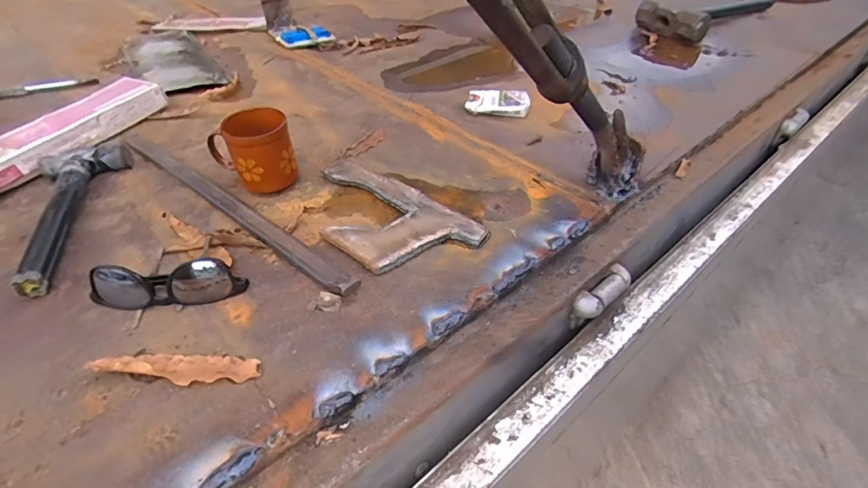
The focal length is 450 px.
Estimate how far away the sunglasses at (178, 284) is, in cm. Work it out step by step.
Edges: (89, 295), (249, 283)
Actual size ≈ 15.8 cm
Apparent size = sqrt((249 - 89)^2 + (295 - 283)^2) = 160 px
Distance = focal length * actual size / apparent size = 450 * 15.8 / 160 = 44.4 cm
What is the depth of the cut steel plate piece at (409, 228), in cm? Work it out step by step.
Edges: (330, 167), (479, 248)
Actual size ≈ 20.3 cm
Apparent size = sqrt((479 - 330)^2 + (248 - 167)^2) = 170 px
Distance = focal length * actual size / apparent size = 450 * 20.3 / 170 = 53.7 cm
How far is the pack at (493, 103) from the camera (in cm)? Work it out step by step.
Edges: (464, 102), (530, 104)
Actual size ≈ 11.1 cm
Apparent size = sqrt((530 - 464)^2 + (104 - 102)^2) = 66 px
Distance = focal length * actual size / apparent size = 450 * 11.1 / 66 = 75.7 cm
